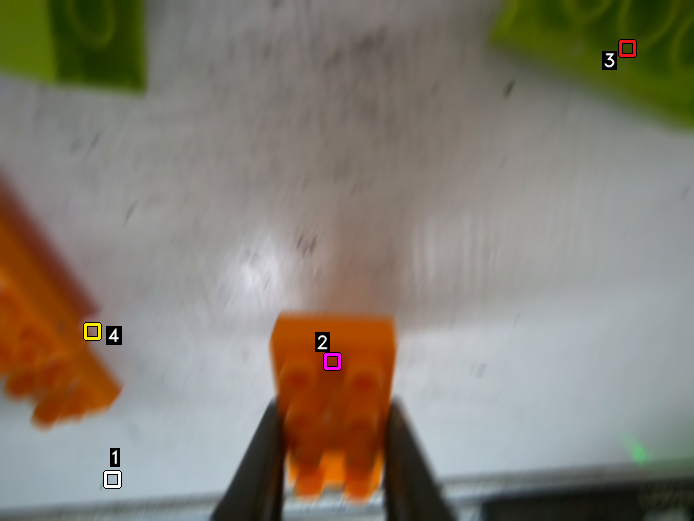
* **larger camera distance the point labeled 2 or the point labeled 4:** the point labeled 4
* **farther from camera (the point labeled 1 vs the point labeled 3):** the point labeled 1
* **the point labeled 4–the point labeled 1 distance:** 93 millimetres
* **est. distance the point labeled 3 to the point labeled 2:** 113 millimetres
